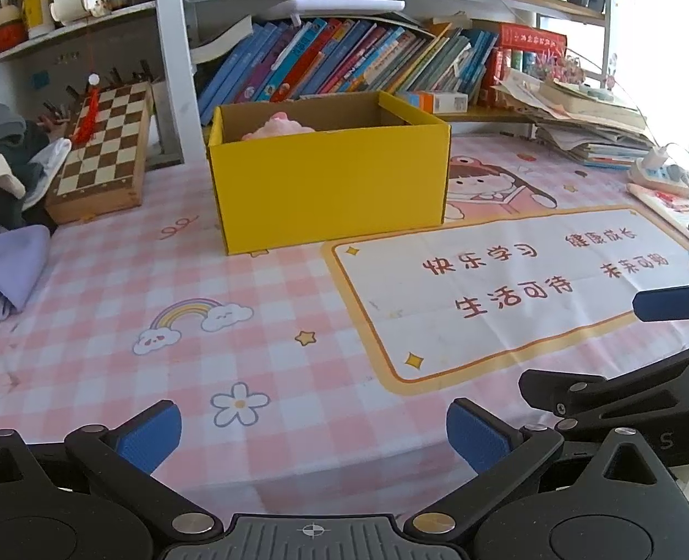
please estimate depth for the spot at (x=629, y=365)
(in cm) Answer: 27.6 cm
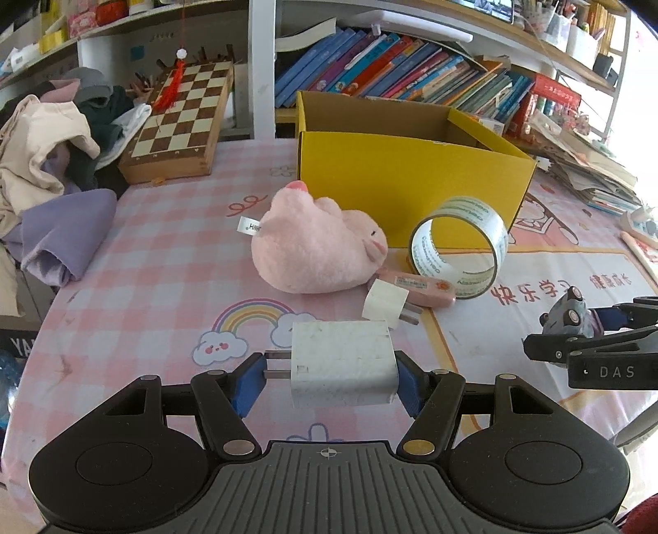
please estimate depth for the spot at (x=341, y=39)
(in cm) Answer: 47.2 cm
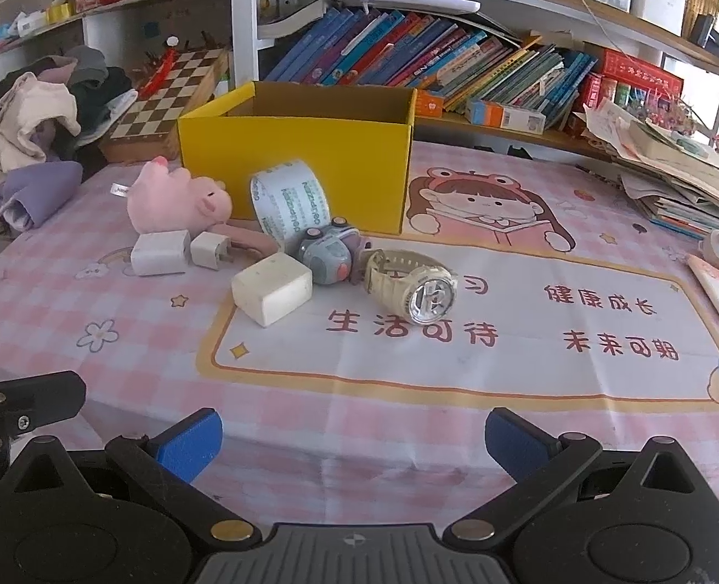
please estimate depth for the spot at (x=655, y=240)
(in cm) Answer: 47.8 cm
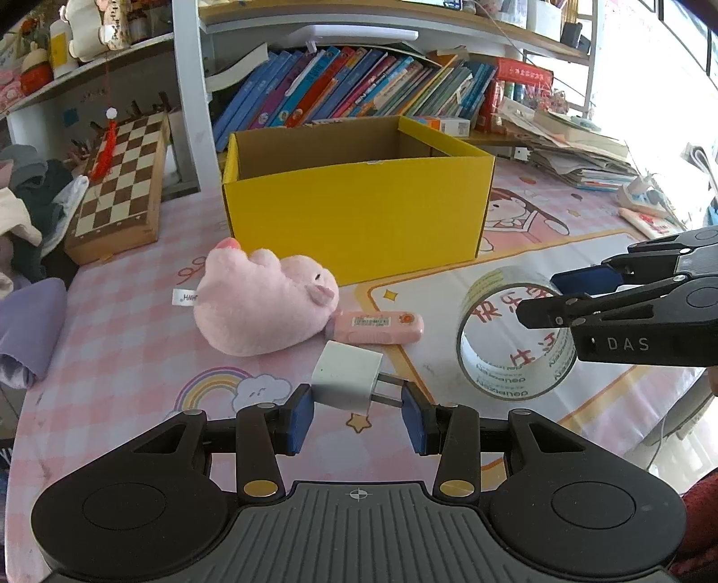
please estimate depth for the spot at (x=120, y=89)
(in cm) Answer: 51.1 cm
